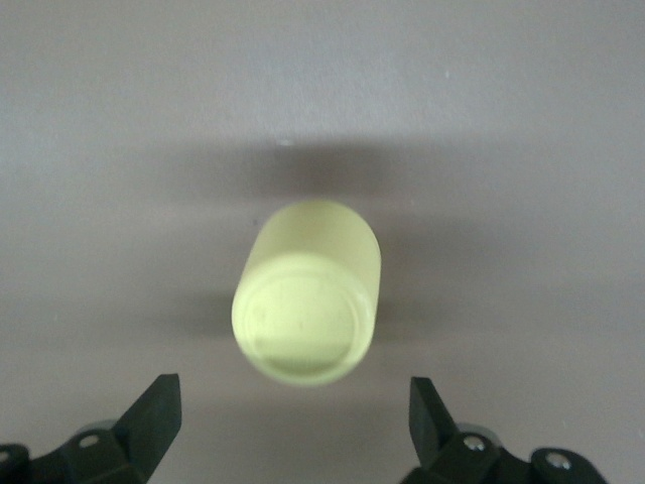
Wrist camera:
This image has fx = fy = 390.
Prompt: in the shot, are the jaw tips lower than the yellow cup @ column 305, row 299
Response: yes

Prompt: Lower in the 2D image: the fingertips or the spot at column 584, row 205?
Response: the fingertips

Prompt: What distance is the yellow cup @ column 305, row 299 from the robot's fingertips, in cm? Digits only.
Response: 4.2

